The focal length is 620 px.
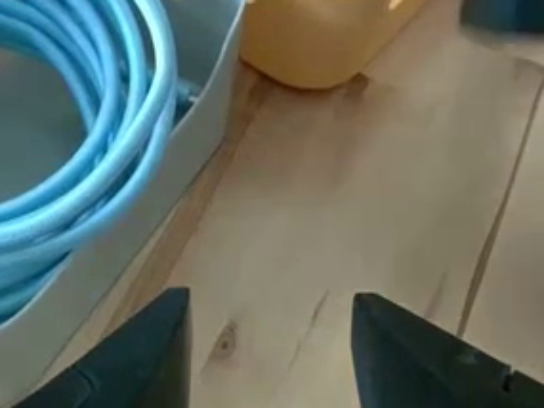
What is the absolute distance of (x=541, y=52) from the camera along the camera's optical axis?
1.082ft

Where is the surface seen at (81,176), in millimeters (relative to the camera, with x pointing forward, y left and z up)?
(207, 66, 10)

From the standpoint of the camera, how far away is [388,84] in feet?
1.040

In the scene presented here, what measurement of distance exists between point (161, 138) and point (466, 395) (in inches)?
6.34

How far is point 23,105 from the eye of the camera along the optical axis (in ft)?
0.993

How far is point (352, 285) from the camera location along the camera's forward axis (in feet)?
0.872

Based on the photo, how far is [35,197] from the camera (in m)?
0.198

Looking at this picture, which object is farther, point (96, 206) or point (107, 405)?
point (96, 206)

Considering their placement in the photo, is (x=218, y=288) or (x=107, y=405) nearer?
(x=107, y=405)

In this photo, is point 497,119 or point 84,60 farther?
point 497,119

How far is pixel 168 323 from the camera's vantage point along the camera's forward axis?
0.293 feet

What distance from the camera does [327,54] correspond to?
27.6 cm

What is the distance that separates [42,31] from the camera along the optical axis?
0.248m

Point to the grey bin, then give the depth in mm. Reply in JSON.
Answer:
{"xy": [210, 4], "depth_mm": 258}

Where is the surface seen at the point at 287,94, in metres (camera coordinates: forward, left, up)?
(0.313, -0.007, 0.055)

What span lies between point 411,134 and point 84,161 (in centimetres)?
16.3

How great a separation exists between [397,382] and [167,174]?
0.174 meters

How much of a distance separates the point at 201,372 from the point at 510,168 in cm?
16.9
